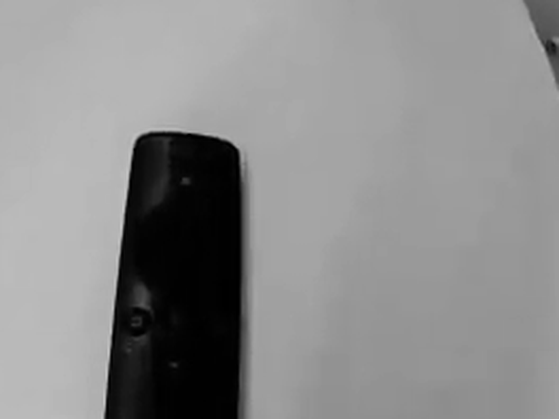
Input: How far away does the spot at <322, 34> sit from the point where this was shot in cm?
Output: 21.2
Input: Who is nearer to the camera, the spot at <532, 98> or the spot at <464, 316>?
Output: spot at <464, 316>
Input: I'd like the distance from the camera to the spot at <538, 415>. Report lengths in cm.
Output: 14.8
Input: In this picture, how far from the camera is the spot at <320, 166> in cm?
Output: 17.3
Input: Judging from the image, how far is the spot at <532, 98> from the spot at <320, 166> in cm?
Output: 16.5
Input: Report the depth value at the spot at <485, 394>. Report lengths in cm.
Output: 14.7
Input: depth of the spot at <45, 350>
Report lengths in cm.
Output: 11.9
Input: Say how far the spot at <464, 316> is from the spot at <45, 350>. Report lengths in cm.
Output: 14.9
